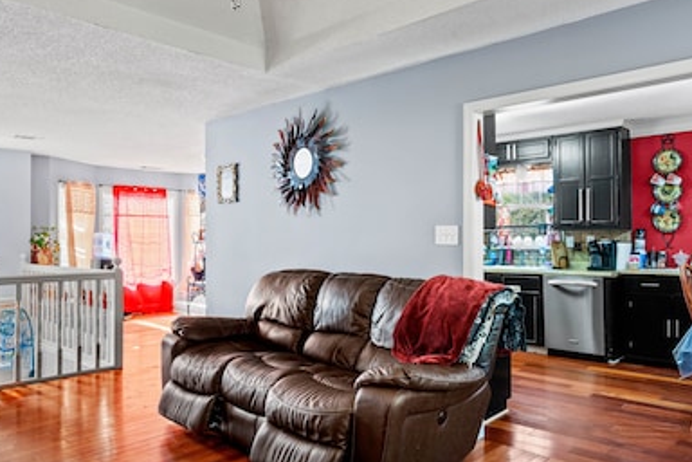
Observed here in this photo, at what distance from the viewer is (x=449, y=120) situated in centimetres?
350

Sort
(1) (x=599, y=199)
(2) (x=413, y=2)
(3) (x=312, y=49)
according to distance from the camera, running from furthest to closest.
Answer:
(1) (x=599, y=199) > (3) (x=312, y=49) > (2) (x=413, y=2)

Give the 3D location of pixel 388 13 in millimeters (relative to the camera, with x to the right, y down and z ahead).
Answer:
(257, -1268, 3085)

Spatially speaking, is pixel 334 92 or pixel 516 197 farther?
pixel 516 197

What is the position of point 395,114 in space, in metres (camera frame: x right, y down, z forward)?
(0.37, -0.85, 3.84)

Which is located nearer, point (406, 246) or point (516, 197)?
point (406, 246)

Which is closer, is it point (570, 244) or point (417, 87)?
point (417, 87)

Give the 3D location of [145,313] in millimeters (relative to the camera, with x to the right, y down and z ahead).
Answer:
(-3363, 1395, 9045)

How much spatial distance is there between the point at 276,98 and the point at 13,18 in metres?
2.02

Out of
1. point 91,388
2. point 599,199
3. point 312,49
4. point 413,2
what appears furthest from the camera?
point 599,199

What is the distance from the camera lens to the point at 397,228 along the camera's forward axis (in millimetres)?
3805

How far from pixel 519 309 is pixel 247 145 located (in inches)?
127

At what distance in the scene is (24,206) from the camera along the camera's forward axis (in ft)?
24.8

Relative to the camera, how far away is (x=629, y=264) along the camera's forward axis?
5218 millimetres

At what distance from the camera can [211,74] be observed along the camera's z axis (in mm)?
4020

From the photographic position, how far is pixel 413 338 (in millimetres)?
2840

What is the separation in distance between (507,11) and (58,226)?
763 centimetres

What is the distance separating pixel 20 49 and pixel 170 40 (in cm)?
99

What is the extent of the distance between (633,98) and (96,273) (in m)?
5.04

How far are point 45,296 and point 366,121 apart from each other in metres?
3.37

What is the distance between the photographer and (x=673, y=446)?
282cm

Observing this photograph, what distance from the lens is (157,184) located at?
31.3 feet

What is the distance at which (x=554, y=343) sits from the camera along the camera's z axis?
5.13m
